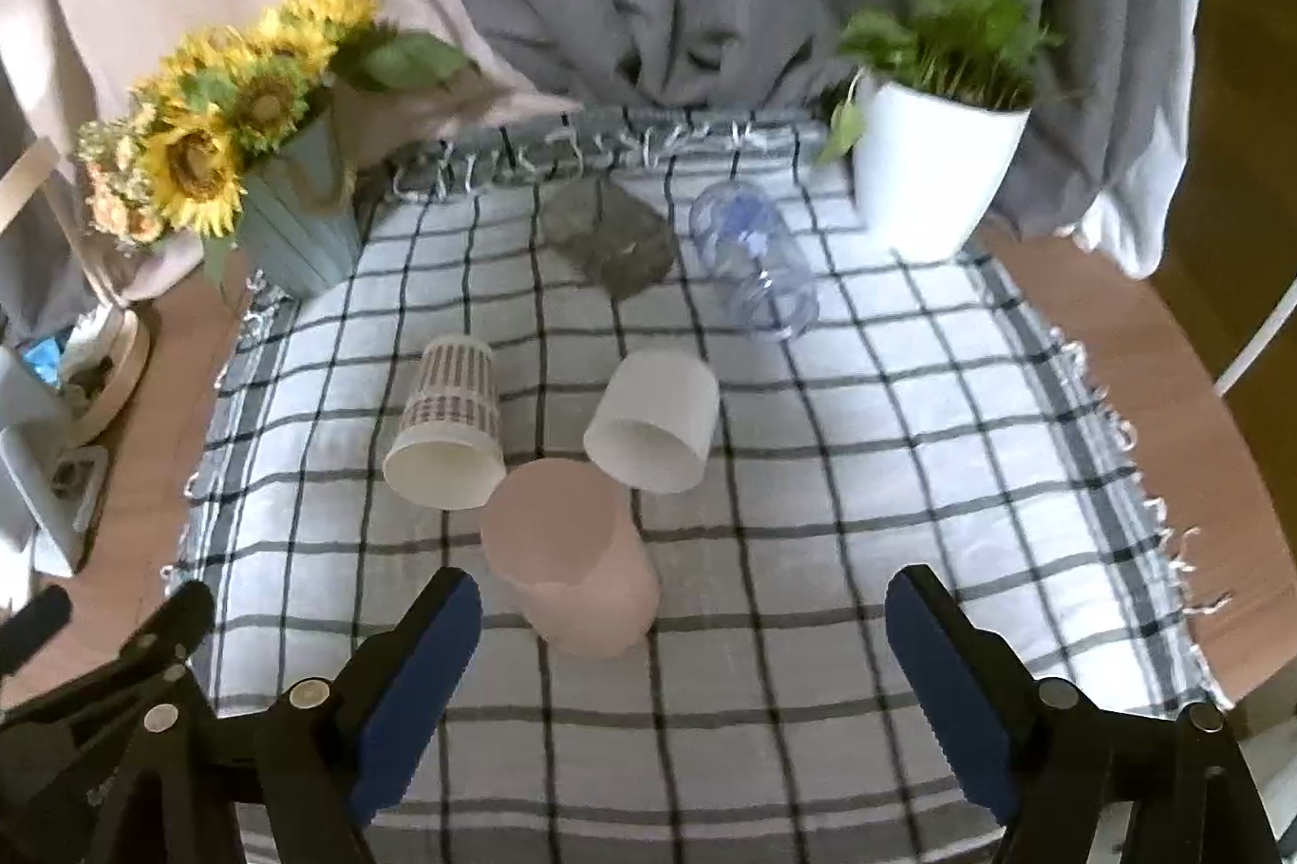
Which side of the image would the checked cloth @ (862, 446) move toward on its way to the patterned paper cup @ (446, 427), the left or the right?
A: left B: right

A

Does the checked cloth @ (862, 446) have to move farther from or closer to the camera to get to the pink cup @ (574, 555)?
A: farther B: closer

B

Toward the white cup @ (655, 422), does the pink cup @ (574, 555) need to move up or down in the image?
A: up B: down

A

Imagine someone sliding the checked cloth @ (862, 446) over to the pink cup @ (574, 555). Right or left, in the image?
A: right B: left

B

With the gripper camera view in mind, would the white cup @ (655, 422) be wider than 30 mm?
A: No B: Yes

B

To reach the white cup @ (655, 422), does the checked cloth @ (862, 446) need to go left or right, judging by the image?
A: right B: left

B

